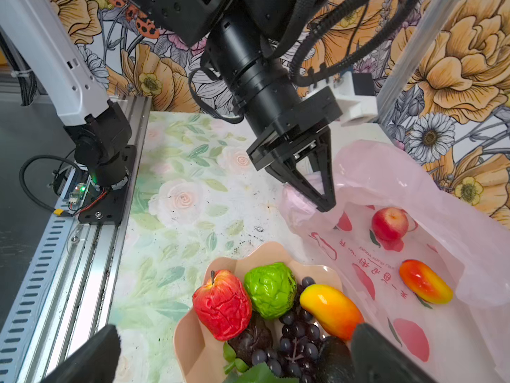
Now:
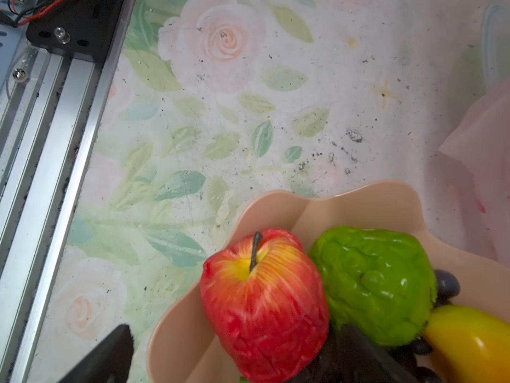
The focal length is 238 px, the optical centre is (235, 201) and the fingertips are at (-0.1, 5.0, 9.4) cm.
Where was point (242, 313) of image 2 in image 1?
[210, 296]
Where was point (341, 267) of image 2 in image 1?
[252, 280]
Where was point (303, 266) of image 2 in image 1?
[231, 276]
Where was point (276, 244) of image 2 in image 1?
[220, 272]
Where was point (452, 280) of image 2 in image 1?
[310, 279]
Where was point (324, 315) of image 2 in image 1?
[243, 294]
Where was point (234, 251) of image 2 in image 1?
[204, 281]
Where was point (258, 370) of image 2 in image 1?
[223, 326]
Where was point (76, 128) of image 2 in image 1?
[107, 260]
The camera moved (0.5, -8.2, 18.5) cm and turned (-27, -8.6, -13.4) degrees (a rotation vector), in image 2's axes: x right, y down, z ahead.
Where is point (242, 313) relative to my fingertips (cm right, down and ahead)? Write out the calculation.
Same point in image 1: (210, 296)
Lens distortion: small
With the camera's turn undone = (210, 296) rotated by (27, 8.6, 13.4) degrees = (240, 176)
Parallax in y = 176 - 313 = -137 px
Pixels from centre = 176 - 201 = -25 px
Depth = (focal length · move down - pixels from centre · move ahead) / parallax = (238 · (-8.2) - (-25) · 18.5) / (-137) = (-1951.6 - (-462.5)) / (-137) = -1489.1 / (-137) = 10.9 cm
Right of the camera ≈ 0.3 cm
Down from the camera ≈ 4.8 cm
From the fingertips = (right, down, depth) - fingertips = (0.3, 4.8, 10.9) - (-0.1, 5.0, 9.4) = (0.4, -0.2, 1.5) cm
Between the fingers? maybe
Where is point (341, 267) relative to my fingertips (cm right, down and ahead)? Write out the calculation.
Same point in image 1: (252, 280)
Lens distortion: small
With the camera's turn undone = (252, 280) rotated by (27, 8.6, 13.4) degrees = (282, 172)
Parallax in y = 172 - 267 = -95 px
Pixels from centre = 172 - 201 = -29 px
Depth = (focal length · move down - pixels from centre · move ahead) / parallax = (238 · (-8.2) - (-29) · 18.5) / (-95) = (-1951.6 - (-536.5)) / (-95) = -1415.1 / (-95) = 14.9 cm
Right of the camera ≈ 6.6 cm
Down from the camera ≈ 3.8 cm
From the fingertips = (right, down, depth) - fingertips = (6.6, 3.8, 14.9) - (-0.1, 5.0, 9.4) = (6.7, -1.2, 5.5) cm
Between the fingers? no
